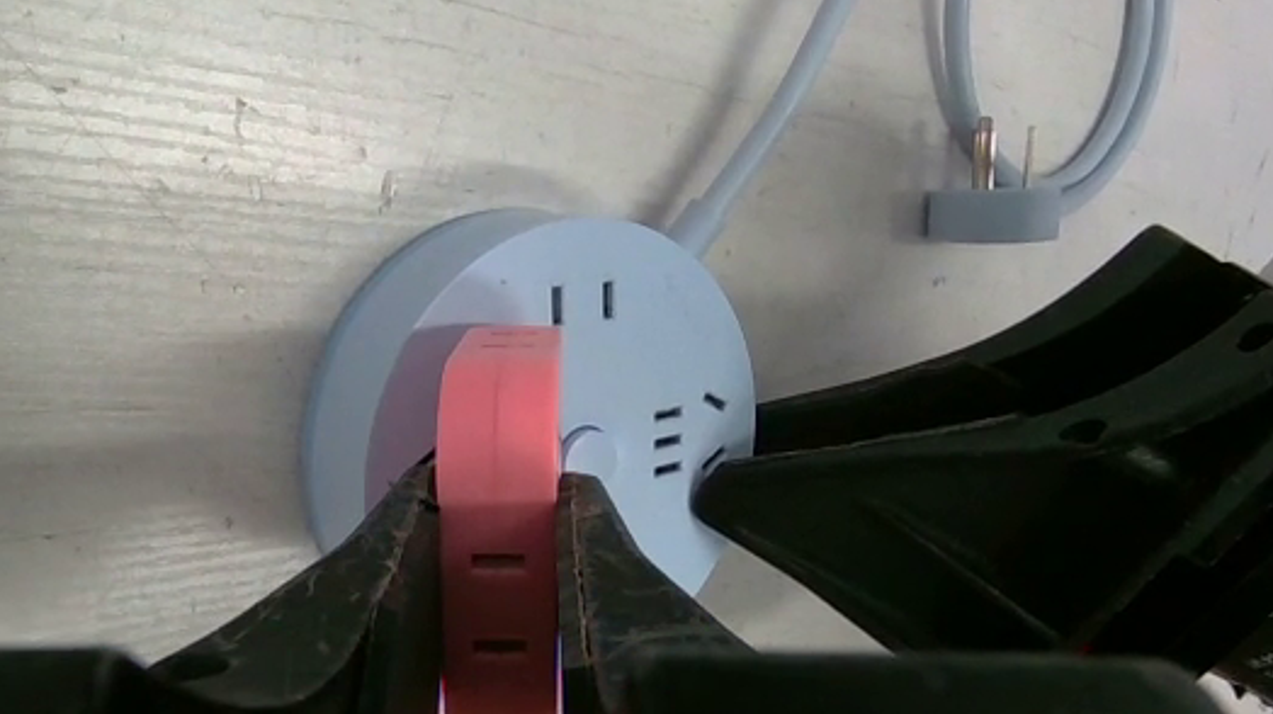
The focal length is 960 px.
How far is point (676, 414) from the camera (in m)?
0.212
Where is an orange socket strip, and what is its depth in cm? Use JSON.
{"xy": [501, 389], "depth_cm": 12.9}
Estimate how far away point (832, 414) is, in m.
0.236
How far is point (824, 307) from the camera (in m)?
0.277
